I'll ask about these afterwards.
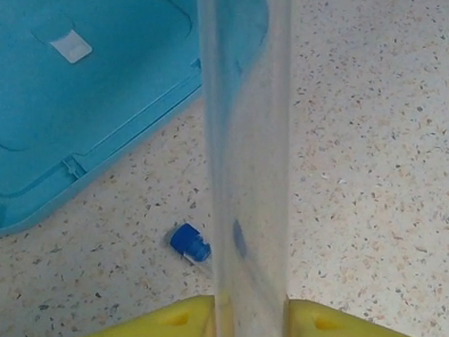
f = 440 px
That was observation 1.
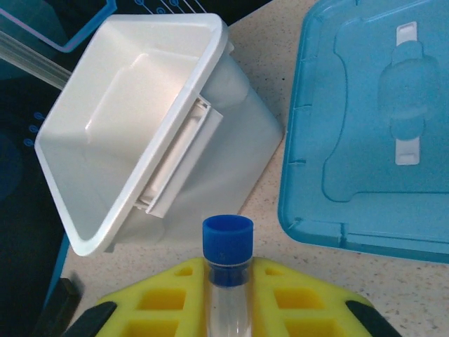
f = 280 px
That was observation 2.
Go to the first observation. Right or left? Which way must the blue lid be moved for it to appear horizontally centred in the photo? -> right
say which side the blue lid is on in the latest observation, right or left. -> right
